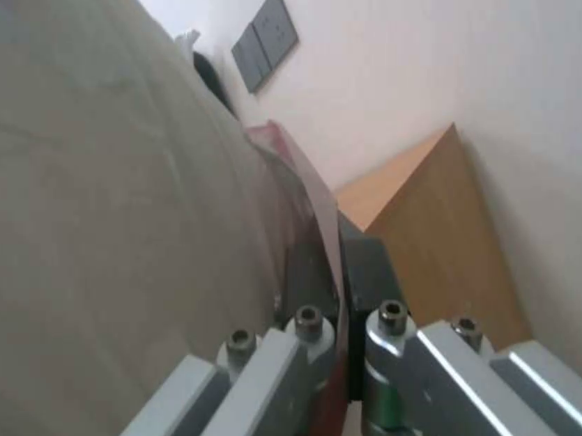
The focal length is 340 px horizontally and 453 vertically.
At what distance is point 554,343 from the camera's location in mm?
567

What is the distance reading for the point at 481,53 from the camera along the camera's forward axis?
535 millimetres

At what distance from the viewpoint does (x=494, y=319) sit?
0.500 m

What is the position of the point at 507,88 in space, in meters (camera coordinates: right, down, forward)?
(0.340, -0.152, 0.521)

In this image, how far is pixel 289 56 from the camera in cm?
78.9

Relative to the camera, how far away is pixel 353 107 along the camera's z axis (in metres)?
0.712

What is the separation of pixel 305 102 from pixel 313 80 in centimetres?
4.3

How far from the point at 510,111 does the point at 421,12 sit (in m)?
0.191

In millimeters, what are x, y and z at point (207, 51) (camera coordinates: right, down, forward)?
(-236, -354, 965)

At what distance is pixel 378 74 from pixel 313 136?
196 millimetres

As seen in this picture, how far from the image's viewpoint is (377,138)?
2.264 feet

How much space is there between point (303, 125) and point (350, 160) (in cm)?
13.9

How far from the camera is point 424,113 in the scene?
61.2 cm

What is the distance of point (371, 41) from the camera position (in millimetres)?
650

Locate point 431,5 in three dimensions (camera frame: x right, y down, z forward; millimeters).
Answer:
(236, -267, 564)

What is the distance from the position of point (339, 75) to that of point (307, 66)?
8.8 centimetres

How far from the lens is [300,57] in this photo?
76.9cm

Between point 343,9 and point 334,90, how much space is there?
12.0 cm
